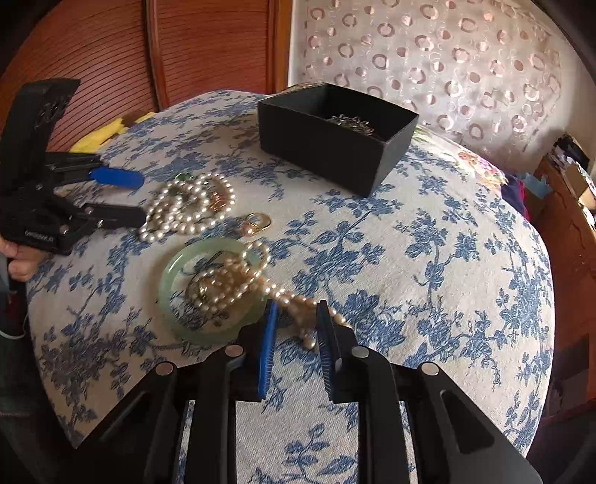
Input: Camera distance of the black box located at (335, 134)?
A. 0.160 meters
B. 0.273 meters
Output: A.
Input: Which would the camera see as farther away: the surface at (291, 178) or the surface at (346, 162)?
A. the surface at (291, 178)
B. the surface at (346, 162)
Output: A.
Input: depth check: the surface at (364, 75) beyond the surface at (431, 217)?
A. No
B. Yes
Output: B.
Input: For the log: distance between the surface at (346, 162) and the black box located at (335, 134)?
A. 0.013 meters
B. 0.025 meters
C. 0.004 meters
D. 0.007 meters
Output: B.
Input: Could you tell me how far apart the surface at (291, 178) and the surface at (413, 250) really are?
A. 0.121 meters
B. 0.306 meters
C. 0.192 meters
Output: A.
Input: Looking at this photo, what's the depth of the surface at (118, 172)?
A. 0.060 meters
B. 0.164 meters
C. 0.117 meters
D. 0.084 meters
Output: B.
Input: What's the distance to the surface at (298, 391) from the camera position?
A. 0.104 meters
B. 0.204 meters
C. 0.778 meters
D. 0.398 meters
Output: A.
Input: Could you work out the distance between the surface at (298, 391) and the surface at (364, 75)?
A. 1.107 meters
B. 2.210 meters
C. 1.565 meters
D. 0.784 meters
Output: B.
